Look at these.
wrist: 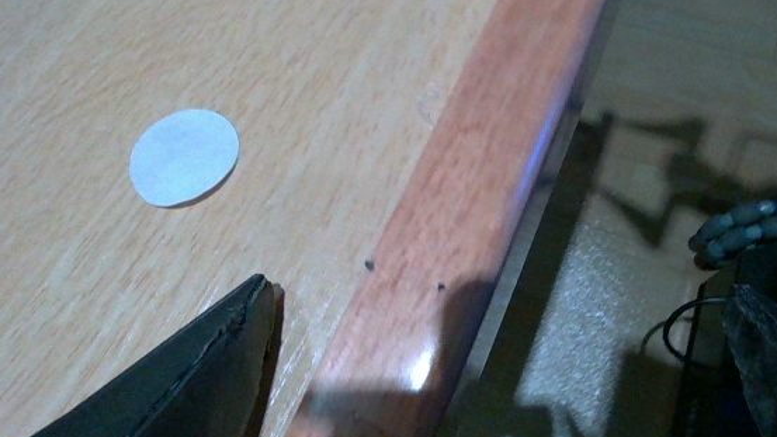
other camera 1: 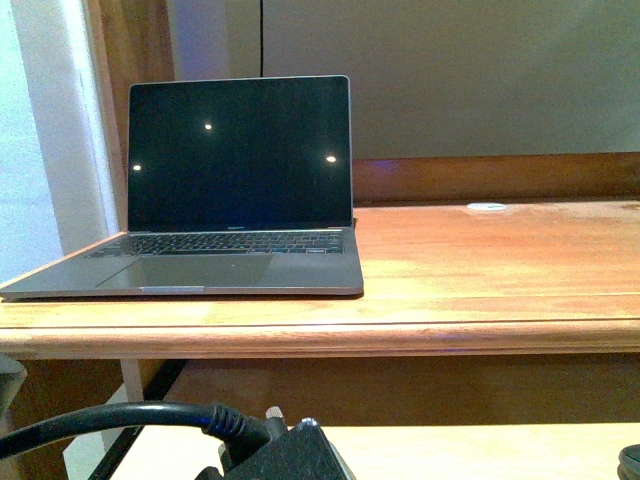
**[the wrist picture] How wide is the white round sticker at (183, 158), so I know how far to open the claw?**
2.5 cm

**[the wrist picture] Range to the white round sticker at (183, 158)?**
12.6 cm

